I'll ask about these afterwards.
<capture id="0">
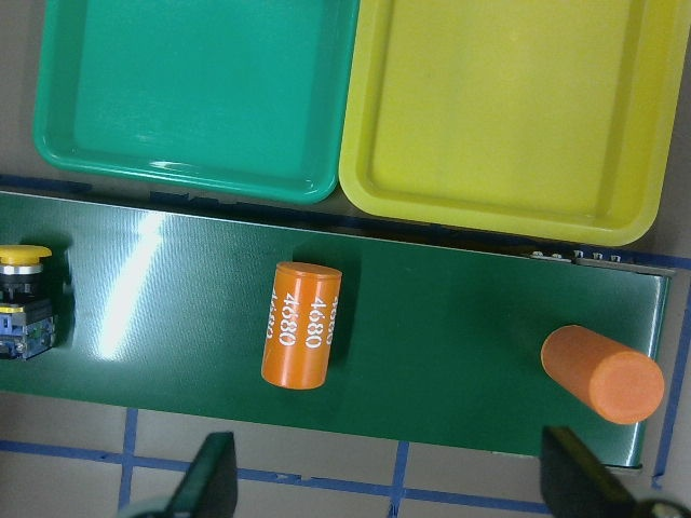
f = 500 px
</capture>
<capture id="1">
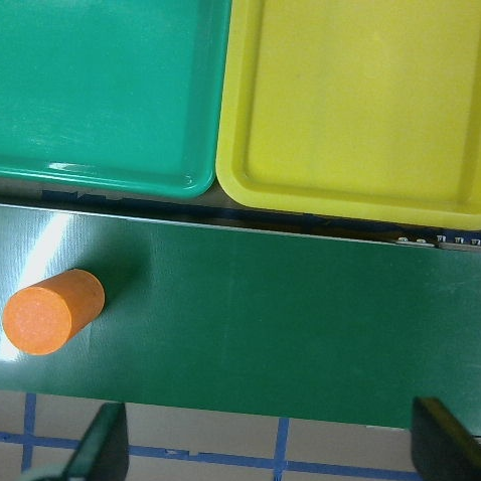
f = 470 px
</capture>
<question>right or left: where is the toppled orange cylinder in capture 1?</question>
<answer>left</answer>
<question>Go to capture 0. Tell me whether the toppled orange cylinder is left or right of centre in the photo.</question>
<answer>right</answer>
